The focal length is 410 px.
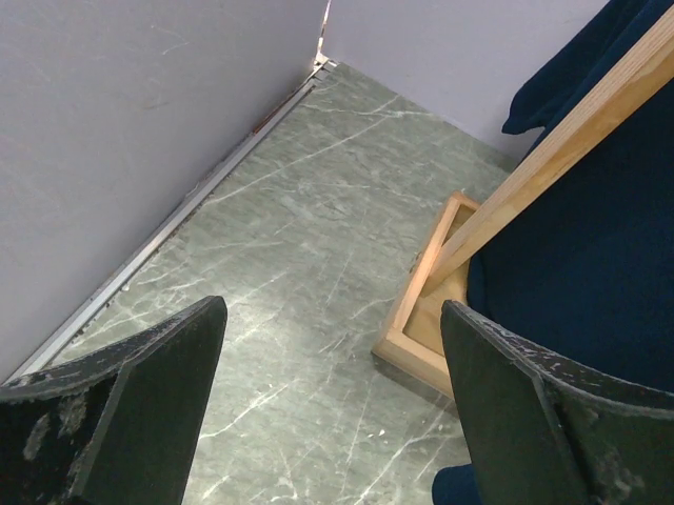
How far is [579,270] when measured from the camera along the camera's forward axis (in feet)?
0.968

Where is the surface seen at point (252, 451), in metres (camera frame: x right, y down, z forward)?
(-0.080, 0.189, 0.393)

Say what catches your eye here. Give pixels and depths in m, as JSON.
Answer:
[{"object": "navy shirt", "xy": [590, 263], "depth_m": 0.286}]

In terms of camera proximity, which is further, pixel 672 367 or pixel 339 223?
pixel 339 223

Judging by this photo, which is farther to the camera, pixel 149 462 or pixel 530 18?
pixel 530 18

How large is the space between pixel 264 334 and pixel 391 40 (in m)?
0.488

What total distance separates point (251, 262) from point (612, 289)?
357 mm

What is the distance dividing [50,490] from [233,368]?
0.376 meters

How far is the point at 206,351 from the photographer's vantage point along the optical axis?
132 mm

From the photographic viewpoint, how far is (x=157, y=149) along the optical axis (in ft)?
1.376

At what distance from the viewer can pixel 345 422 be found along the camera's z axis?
426mm

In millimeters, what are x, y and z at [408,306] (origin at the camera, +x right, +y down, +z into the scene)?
(78, 56, 449)

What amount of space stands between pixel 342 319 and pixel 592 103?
1.040ft

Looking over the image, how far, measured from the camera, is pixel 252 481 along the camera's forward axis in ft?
1.253

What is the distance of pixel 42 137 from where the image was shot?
0.963ft

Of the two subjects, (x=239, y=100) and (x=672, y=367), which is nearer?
(x=672, y=367)

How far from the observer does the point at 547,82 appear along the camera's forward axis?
48.1 cm

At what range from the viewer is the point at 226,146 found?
55.5 centimetres
